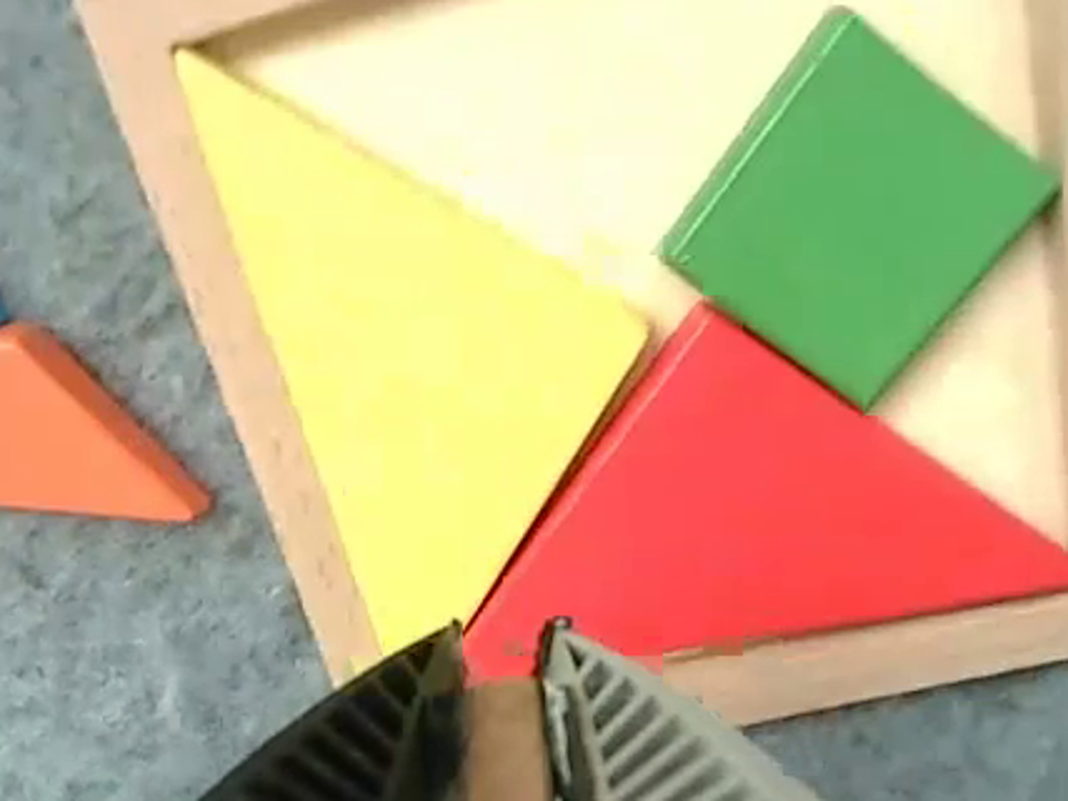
Q: Compared to the green square at (864,204), does the yellow triangle at (408,369) lie to the left or the right in this wrist-camera image?
A: left
Q: Using the yellow triangle at (408,369) as the anchor, say whether the red triangle at (766,509) is right or left of it in the image.
A: right
Q: As seen in the frame, should the yellow triangle at (408,369) be carried up or down to reach the green square at (864,204)?
A: up
Q: Is the green square at (864,204) too wide for the robot's fingers, which open to 3.2 inches? True or false?
A: false
Q: Which vertical direction in the frame gets the green square at (864,204) over to the red triangle at (766,509)?
A: down
